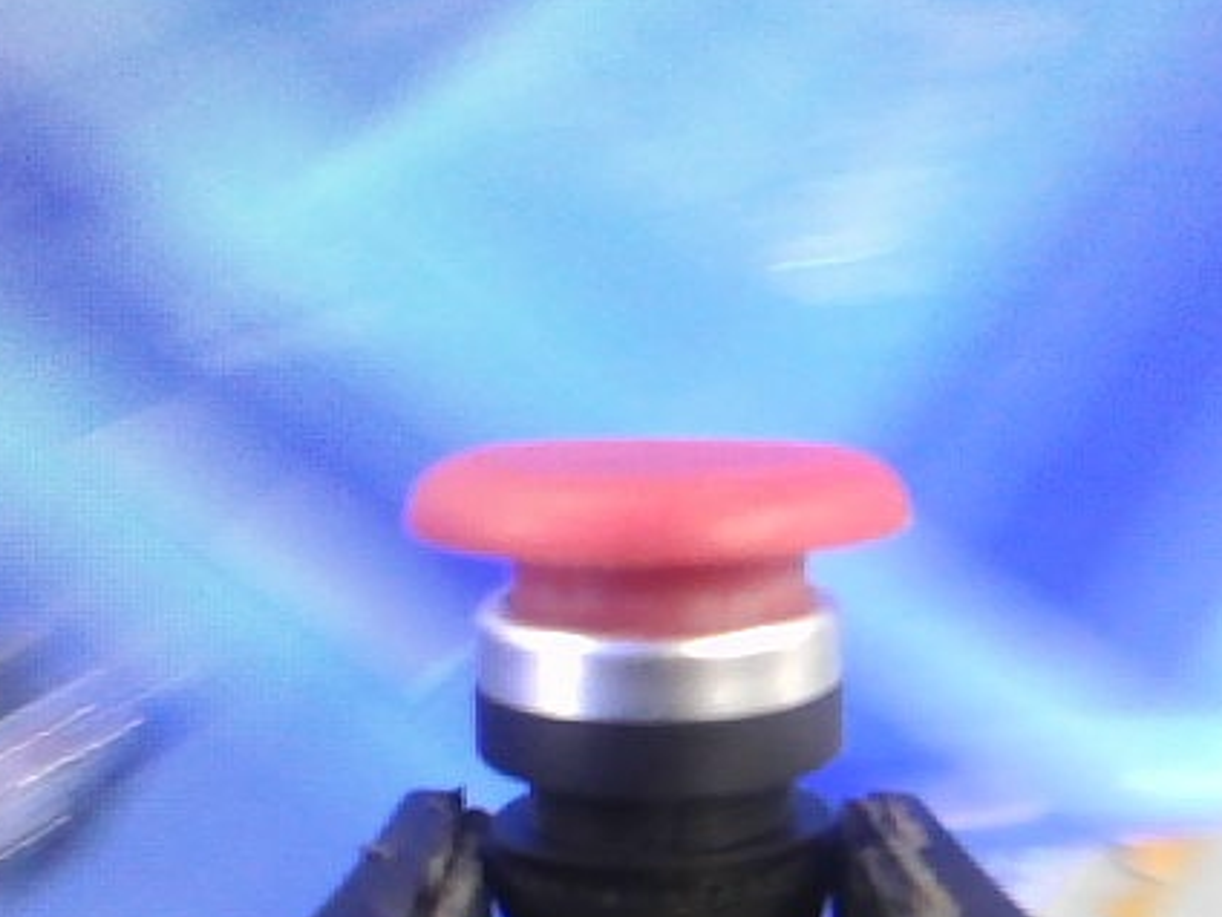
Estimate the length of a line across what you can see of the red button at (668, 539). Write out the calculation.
Physical span ~ 3.3 cm
Endpoints: (427, 539), (863, 539)
Span in pixels = 863 - 427 = 436 px
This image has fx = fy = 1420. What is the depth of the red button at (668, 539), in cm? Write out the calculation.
Depth = focal length * physical span / span in pixels = 1420 * 3.3 / 436 = 10.7 cm
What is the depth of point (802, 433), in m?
0.39
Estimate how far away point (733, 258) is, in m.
0.42
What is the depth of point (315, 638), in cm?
20.9
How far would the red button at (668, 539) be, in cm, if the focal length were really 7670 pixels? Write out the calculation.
Depth = focal length * physical span / span in pixels = 7670 * 3.3 / 436 = 58.1 cm
